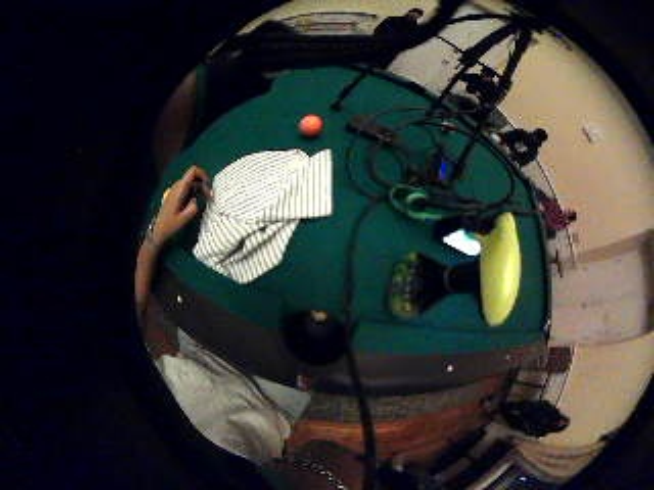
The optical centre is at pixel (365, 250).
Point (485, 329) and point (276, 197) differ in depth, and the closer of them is point (276, 197).
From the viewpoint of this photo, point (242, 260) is 0.24 m away.
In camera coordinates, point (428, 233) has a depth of 0.36 m.
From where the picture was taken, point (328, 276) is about 0.28 m away.
